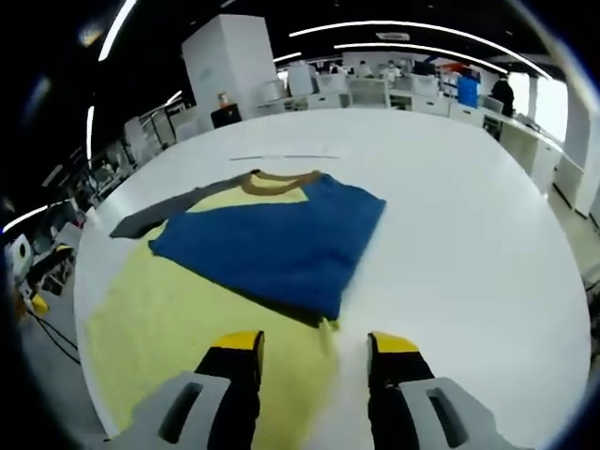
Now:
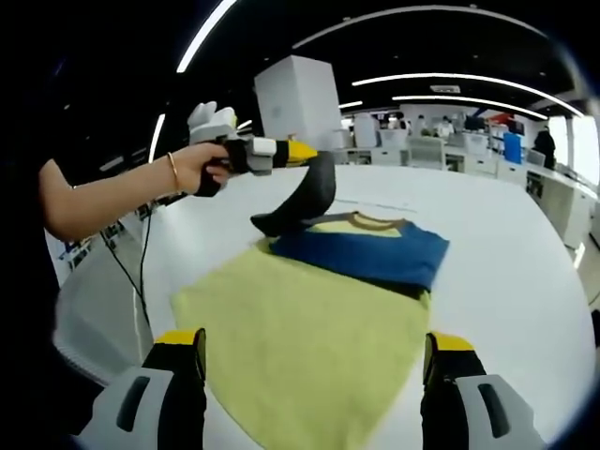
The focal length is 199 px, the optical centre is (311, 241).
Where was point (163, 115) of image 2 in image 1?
[92, 107]
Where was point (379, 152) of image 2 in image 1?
[316, 98]
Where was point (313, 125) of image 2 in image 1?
[245, 81]
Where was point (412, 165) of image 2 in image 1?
[352, 108]
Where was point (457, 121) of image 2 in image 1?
[406, 67]
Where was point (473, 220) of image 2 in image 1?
[424, 165]
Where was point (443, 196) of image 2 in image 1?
[381, 136]
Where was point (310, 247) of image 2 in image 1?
[187, 238]
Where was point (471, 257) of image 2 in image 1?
[421, 226]
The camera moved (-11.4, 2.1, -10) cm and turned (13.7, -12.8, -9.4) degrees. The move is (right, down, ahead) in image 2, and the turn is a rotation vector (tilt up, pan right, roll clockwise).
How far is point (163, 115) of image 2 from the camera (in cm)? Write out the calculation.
In image 1: (92, 107)
Lens distortion: too large to triangulate
Estimated depth ≈ 275.7 cm
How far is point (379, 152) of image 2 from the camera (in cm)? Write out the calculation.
In image 1: (316, 98)
Lens distortion: too large to triangulate
Estimated depth ≈ 217.4 cm
